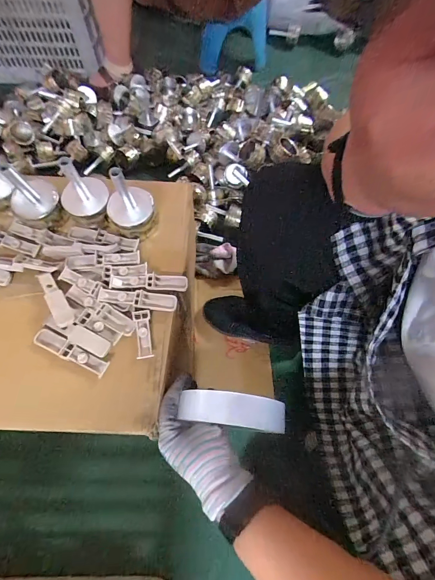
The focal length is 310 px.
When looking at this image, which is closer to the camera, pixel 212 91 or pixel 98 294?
pixel 98 294

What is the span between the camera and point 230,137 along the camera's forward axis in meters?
0.85

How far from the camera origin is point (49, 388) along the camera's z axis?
1.189 feet

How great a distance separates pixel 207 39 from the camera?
41.88 inches

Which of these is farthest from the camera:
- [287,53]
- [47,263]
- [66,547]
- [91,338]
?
[287,53]

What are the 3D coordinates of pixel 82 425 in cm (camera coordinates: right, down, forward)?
(-15.4, 15.5, 35.3)

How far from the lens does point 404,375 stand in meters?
0.34

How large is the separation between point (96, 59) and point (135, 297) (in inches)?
41.54

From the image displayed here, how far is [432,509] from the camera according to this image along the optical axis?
0.961ft

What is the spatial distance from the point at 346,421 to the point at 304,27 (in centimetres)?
139.3

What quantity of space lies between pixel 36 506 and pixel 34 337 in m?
0.45

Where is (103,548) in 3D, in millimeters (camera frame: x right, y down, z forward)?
(-218, 492, 591)

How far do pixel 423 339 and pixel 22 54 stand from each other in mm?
1359

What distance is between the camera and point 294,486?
377 millimetres

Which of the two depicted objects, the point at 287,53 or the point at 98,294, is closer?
the point at 98,294

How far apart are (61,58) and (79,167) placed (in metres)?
0.44

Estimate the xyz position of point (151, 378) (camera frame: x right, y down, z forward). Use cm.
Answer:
(-8.0, 10.7, 37.4)

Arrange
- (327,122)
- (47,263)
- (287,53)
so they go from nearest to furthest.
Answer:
1. (47,263)
2. (327,122)
3. (287,53)

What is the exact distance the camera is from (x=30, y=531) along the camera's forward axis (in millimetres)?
591

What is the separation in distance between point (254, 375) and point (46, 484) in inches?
18.90

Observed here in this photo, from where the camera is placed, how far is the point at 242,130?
884 millimetres

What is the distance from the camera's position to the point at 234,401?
32.5cm

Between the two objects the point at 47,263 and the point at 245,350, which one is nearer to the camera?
the point at 47,263
